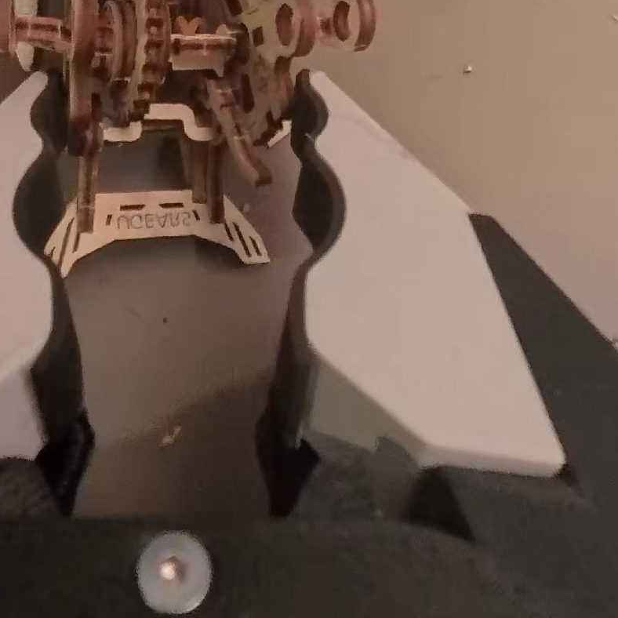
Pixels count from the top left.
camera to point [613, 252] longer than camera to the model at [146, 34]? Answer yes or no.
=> yes
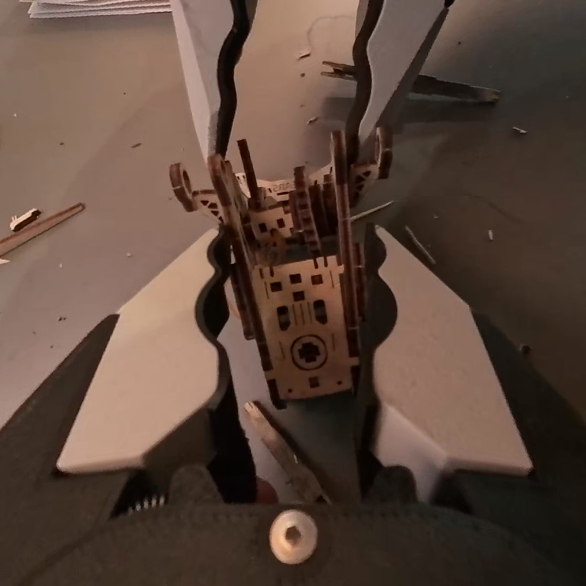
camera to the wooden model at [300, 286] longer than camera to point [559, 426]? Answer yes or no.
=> yes
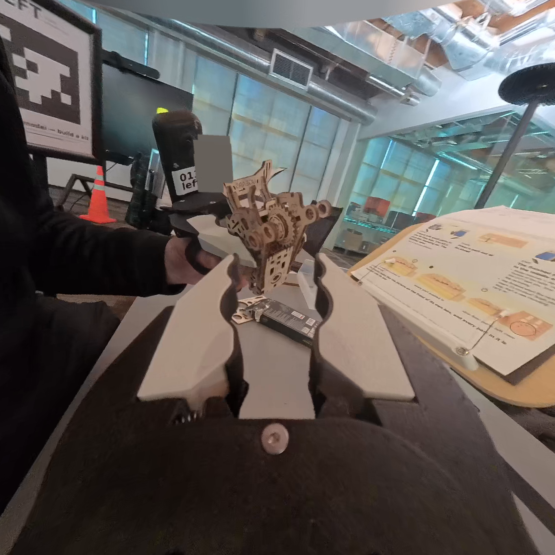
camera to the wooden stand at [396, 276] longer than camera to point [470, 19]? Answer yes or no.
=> no
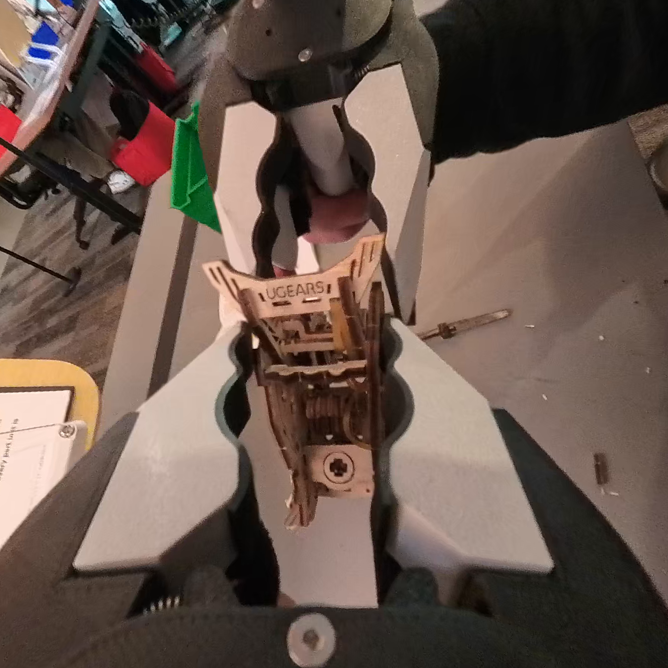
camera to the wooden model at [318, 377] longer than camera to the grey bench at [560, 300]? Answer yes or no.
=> no
